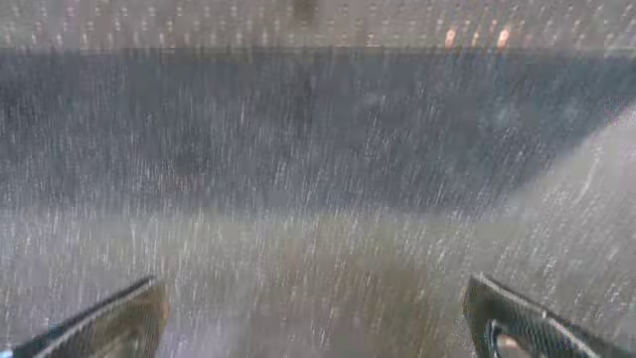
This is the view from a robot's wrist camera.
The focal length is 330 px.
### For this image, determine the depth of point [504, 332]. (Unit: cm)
7.9 centimetres

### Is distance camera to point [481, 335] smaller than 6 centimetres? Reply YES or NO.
NO

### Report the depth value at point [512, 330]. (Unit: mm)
76 millimetres

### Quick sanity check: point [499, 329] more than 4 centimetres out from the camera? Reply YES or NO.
YES

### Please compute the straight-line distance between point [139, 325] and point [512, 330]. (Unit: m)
0.092 metres

